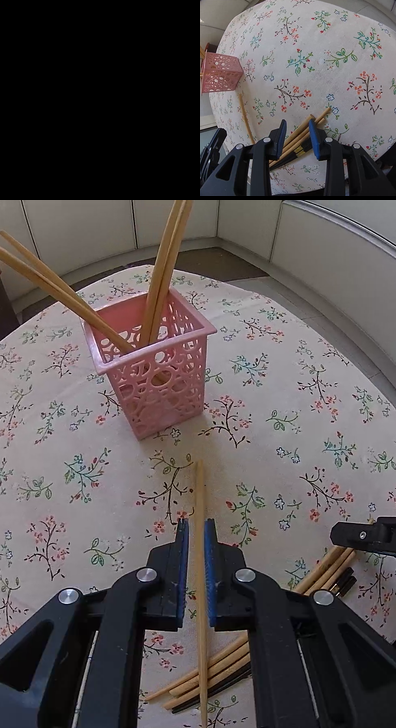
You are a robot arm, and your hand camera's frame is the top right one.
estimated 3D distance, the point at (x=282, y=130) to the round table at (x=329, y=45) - 12.1 cm.
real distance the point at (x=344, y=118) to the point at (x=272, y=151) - 9.3 cm.
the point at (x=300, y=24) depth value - 11.9 cm.
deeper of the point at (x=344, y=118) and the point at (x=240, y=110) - The point at (x=240, y=110).
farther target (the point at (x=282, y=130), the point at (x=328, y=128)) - The point at (x=328, y=128).
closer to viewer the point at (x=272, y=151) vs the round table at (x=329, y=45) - The point at (x=272, y=151).
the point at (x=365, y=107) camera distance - 9.4 cm.
